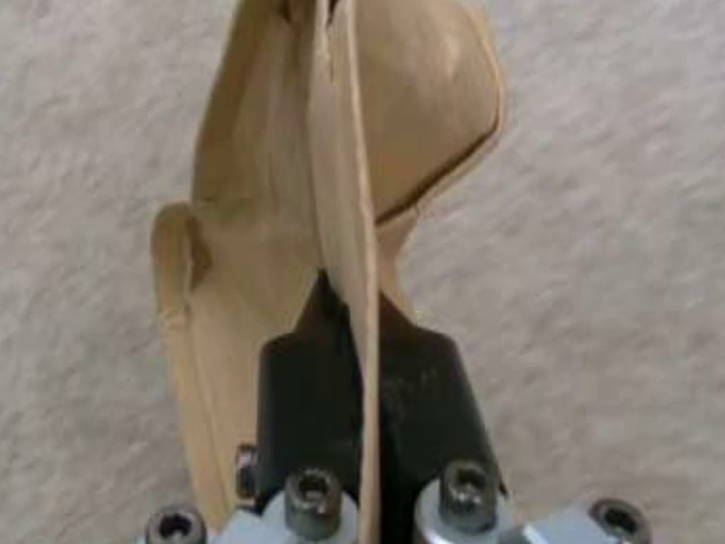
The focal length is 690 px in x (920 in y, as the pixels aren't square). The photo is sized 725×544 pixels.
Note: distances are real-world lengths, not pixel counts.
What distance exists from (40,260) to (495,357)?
19.7cm

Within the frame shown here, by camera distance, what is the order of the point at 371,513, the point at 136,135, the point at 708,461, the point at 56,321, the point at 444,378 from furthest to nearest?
the point at 136,135
the point at 56,321
the point at 708,461
the point at 444,378
the point at 371,513

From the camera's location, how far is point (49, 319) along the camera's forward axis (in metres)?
0.27

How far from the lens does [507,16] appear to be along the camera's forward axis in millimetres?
357

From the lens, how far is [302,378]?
11.5 centimetres

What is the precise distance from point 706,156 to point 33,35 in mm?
357

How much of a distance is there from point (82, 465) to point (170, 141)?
0.14 meters

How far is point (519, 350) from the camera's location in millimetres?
248

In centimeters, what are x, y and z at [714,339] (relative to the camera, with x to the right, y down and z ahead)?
(11.7, 1.7, 24.5)

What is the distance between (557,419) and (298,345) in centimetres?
13.7

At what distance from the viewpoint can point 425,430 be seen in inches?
4.18

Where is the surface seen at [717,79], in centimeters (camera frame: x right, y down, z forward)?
(15.1, -6.1, 31.7)

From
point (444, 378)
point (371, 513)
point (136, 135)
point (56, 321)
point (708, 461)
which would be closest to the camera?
point (371, 513)

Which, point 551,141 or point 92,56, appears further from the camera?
point 92,56

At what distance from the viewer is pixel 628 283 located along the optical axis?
0.854 feet

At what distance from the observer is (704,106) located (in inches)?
12.10

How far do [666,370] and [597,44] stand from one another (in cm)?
14.3

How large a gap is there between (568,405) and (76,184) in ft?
0.76

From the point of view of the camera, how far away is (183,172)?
0.32m

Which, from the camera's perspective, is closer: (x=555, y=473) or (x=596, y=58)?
(x=555, y=473)

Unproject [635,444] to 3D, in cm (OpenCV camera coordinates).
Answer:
(8.5, 4.1, 22.6)

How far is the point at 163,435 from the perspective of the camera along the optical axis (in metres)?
0.24
